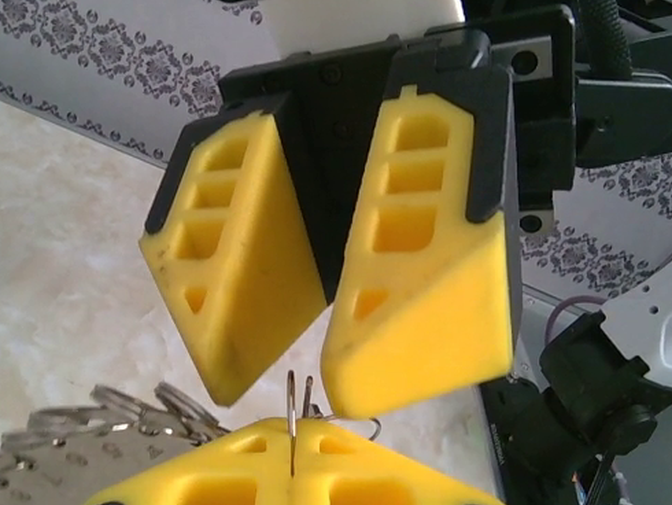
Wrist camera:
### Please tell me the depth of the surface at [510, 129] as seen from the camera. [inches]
Around 4.1 in

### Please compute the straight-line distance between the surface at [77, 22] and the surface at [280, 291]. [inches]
Around 25.0 in

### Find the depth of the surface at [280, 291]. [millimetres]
Around 123 mm

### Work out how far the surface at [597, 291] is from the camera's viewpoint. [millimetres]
Around 789 mm

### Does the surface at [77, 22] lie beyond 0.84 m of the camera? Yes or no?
No

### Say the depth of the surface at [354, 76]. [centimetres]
Around 13.6 cm

